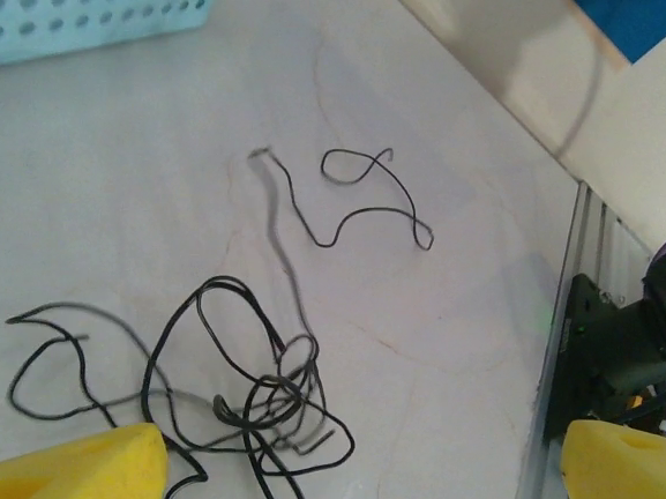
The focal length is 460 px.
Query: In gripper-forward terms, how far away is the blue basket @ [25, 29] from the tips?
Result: 6.9 in
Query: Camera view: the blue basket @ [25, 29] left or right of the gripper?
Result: Left
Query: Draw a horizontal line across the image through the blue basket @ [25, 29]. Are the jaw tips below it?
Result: Yes
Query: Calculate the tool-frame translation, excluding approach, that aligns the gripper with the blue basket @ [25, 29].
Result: Left 6.3 in; up 3.4 in
